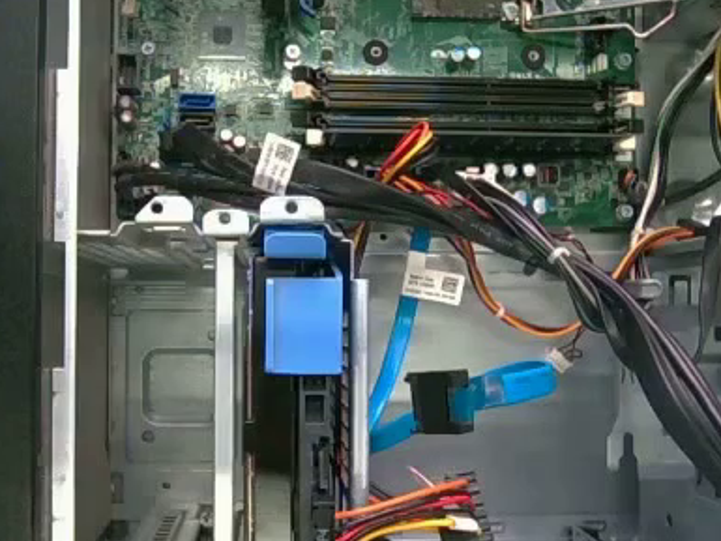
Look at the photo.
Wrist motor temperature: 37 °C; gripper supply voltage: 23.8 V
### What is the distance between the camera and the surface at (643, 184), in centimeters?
The scene depth at the surface at (643, 184) is 35.9 cm.

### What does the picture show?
It shows the inside of an open desktop computer case, with a green circuit board at the top, bundles of cables across it, and a drive bay with a blue plastic latch.

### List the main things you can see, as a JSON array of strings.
["green circuit board", "black memory slots", "bundle of black cables", "blue flat cable", "blue plastic latch", "metal computer case", "white labels", "orange, red and yellow wires"]

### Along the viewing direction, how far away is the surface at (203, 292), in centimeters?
From the viewpoint of this photo, the surface at (203, 292) is 34.6 cm away.

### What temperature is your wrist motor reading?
My wrist motor is reading 37 °C.

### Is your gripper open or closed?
I can't tell, because no part of my gripper is visible in this view.

